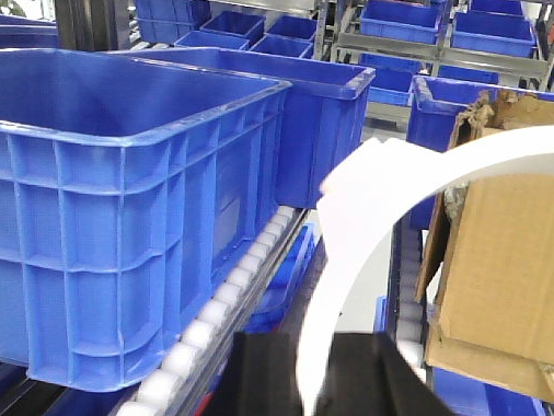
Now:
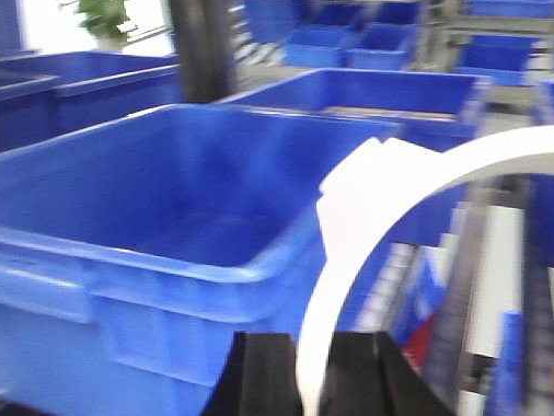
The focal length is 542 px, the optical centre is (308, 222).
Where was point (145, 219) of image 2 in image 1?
hidden
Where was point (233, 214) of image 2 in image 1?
hidden
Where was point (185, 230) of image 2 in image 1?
hidden
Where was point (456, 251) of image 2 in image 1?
hidden
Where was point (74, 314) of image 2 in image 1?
out of view
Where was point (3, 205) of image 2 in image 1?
out of view
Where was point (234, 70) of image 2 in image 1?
[123, 37]
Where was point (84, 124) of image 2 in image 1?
out of view
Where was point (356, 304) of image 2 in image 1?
[237, 246]
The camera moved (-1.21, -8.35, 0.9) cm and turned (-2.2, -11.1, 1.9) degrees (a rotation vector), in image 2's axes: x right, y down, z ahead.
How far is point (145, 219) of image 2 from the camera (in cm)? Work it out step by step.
Same point in image 1: hidden, so can't triangulate
Depth by eye ~ 68.9 cm
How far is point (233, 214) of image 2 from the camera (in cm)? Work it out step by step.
Same point in image 1: hidden, so can't triangulate
Depth by eye ~ 75.7 cm
